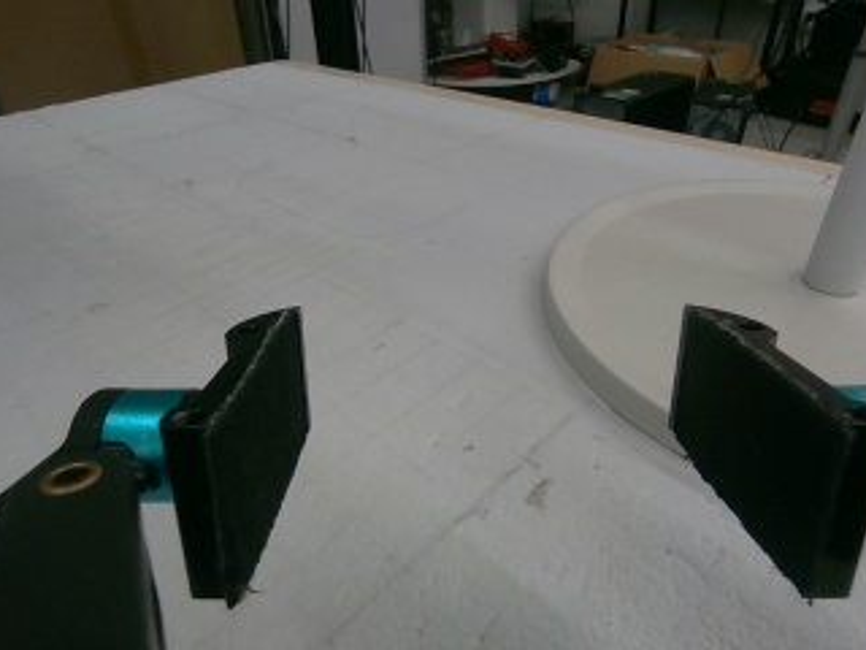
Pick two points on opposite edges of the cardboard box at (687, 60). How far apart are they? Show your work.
Actual span: about 62.7 cm
Edge pixels: (594, 60), (753, 60)
Apparent span = 753 - 594 = 159 px
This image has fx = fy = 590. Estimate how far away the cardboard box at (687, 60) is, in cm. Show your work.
Distance from the camera = focal length * actual span / apparent span = 590 * 62.7 / 159 = 232.7 cm
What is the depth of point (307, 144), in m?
0.42
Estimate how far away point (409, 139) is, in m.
0.42
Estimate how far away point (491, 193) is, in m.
0.33
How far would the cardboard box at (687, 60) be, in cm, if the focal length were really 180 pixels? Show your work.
Distance from the camera = focal length * actual span / apparent span = 180 * 62.7 / 159 = 71.0 cm
